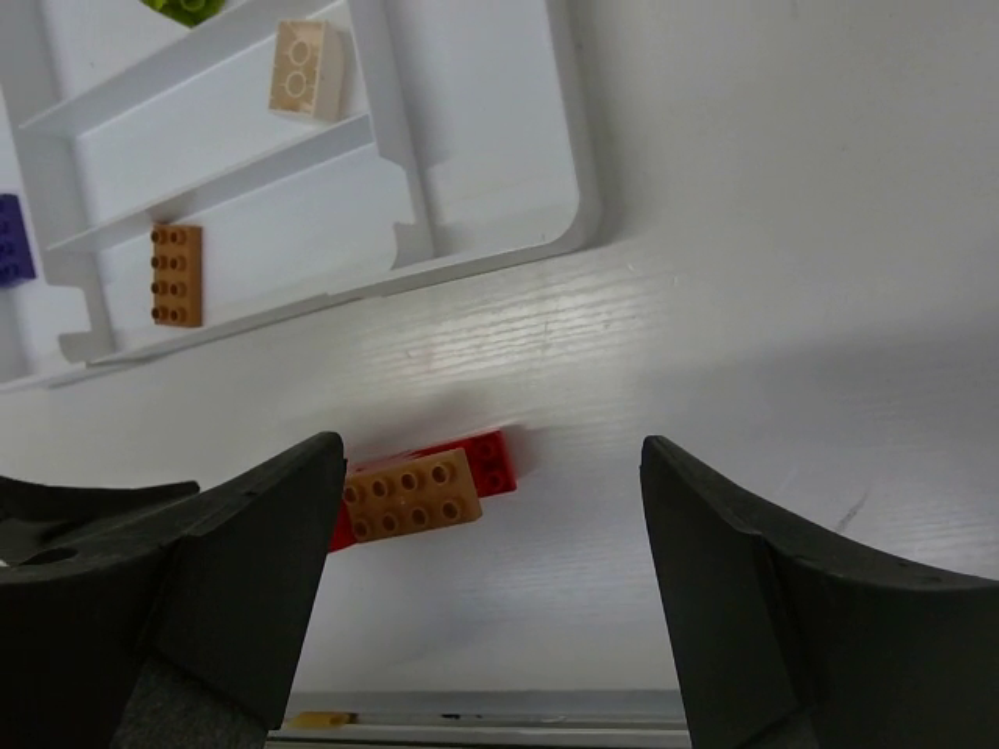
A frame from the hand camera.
[request] To bring the purple brick near (16,253) toward the orange studded plastic brick near (417,495), should the gripper drag it rightward in the image?
[reply] yes
[request] After rotating the image 360 degrees, does the purple brick near (16,253) appear to the left of the orange studded plastic brick near (417,495)?
[reply] yes
[request] If the two were slid sideways, each keeping its distance from the camera, until they overlapped in the picture, which of the orange studded plastic brick near (417,495) or the purple brick near (16,253) would be on top?
[reply] the orange studded plastic brick
